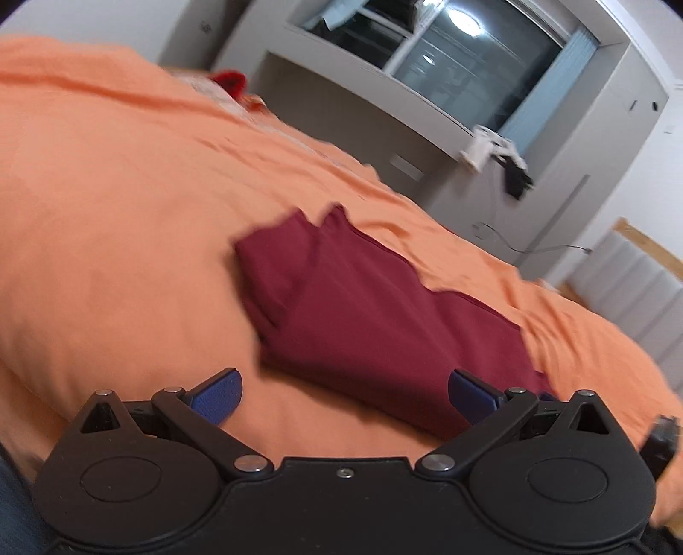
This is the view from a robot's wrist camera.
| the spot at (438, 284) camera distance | 47 cm |
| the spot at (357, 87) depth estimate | 158 cm |
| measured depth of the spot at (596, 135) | 146 cm |
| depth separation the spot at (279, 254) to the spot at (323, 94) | 181 cm |
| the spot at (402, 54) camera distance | 194 cm |
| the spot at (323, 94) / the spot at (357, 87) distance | 62 cm |
